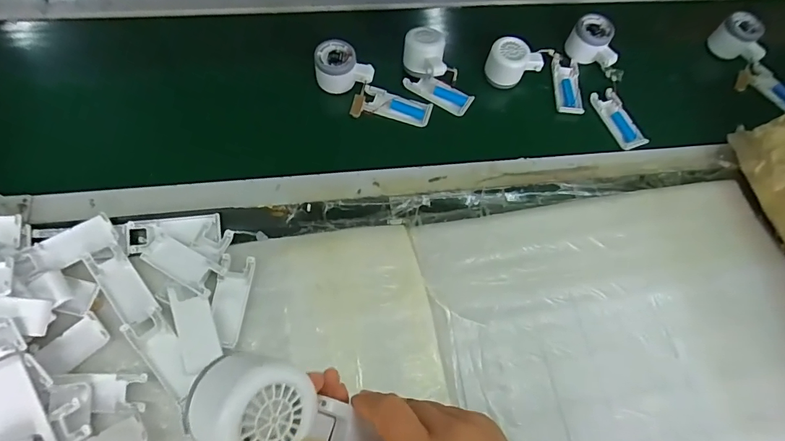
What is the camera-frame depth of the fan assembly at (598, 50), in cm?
65.9
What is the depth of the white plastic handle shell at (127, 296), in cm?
49.4
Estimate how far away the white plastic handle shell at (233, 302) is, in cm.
50.2
